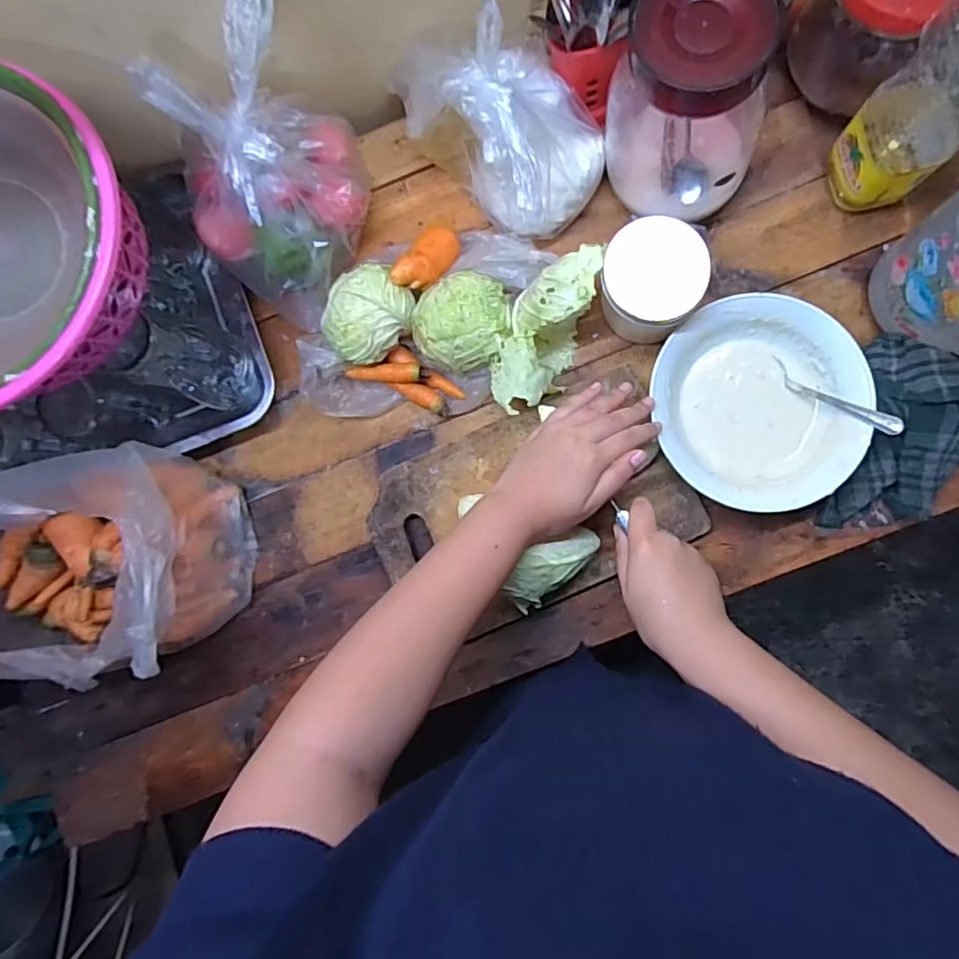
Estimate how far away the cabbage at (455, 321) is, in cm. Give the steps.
Opposite edges: (461, 270), (461, 373)
Physical size ≈ 9.7 cm
Size in the image = 373 − 270 = 103 px
Focal length ≈ 580 px
Depth = focal length × physical size / size in the image = 580 × 9.7 / 103 = 54.6 cm
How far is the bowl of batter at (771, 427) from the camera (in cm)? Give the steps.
Opposite edges: (654, 403), (878, 403)
Physical size ≈ 20.5 cm
Size in the image = 878 − 654 = 224 px
Depth = focal length × physical size / size in the image = 580 × 20.5 / 224 = 53.1 cm
